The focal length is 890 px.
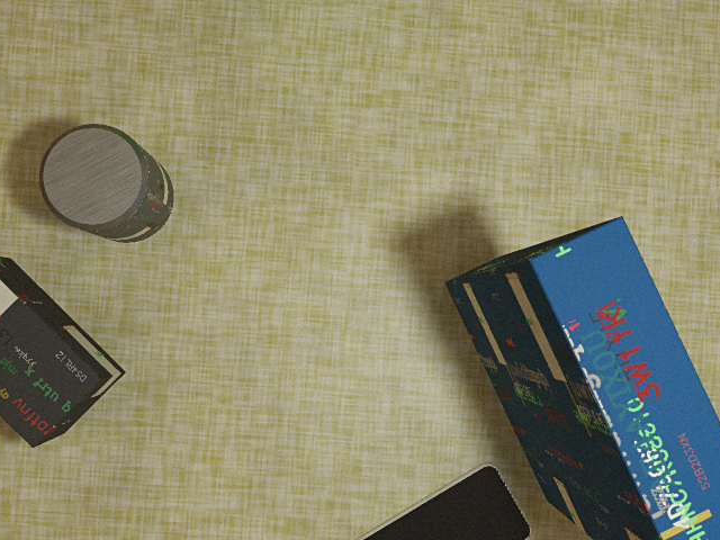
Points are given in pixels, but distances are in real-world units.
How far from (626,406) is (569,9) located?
1.410 ft

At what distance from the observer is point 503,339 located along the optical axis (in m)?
0.582

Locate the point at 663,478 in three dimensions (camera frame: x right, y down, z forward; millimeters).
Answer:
(144, 99, 419)

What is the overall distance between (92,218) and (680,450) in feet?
1.315

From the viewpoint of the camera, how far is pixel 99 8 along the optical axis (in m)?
0.724

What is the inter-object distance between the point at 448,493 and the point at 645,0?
0.441m

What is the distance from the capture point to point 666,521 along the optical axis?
41.8cm

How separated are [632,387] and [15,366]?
0.429 metres

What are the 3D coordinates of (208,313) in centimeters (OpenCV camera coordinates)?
(-12.1, 3.5, 71.5)

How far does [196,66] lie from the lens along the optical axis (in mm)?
725

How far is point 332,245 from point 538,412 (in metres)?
0.229

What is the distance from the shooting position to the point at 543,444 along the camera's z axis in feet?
2.012

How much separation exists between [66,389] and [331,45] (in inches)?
13.40

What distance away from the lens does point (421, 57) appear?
0.733 metres

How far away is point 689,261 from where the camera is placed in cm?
73.3

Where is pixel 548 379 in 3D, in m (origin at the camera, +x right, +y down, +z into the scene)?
(0.107, 0.062, 0.502)

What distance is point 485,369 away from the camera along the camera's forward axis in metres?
0.722

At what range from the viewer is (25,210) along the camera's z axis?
2.342 feet
